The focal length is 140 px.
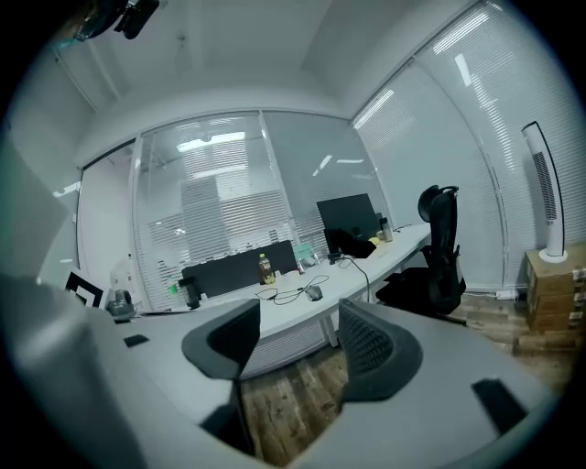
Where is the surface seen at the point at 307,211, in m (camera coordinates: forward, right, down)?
(1.164, 0.092, -0.197)

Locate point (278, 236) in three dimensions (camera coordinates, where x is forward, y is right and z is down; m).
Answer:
(1.081, -0.138, 0.020)

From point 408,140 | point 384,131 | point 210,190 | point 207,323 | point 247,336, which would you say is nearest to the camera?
point 207,323

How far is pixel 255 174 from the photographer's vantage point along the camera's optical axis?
3.572 feet

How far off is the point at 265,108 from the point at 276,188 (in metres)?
0.98

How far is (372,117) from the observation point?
1.31 m

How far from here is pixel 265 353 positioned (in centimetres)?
90.5

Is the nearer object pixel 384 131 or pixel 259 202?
pixel 259 202

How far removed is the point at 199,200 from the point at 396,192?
2.01 metres

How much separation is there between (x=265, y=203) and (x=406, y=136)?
5.362 ft

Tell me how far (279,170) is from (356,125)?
4.795 ft

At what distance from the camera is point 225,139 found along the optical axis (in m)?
1.04

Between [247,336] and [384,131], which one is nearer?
[247,336]

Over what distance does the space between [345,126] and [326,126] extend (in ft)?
1.17

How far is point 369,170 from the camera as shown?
5.033 ft

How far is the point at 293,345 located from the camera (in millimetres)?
983

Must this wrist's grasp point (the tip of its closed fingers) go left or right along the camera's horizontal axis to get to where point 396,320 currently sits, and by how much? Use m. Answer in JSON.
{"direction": "right", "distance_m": 0.053}

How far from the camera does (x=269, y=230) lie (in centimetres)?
106.5

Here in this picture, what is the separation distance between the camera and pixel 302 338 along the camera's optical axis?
1016mm

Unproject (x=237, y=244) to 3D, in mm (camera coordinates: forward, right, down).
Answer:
(976, -434, 73)

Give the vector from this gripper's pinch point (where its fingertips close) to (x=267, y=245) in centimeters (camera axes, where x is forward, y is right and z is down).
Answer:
(86.9, -19.7, 3.1)

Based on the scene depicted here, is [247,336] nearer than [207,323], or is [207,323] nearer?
[207,323]

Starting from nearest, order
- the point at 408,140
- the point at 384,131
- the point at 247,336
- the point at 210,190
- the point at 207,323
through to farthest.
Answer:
1. the point at 207,323
2. the point at 247,336
3. the point at 210,190
4. the point at 408,140
5. the point at 384,131

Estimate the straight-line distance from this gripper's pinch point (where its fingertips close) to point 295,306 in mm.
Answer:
445

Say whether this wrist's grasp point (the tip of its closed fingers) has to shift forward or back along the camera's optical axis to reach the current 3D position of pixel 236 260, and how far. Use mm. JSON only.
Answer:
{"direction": "forward", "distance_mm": 786}

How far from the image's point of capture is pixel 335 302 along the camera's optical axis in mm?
461

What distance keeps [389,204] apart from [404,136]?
0.82 meters
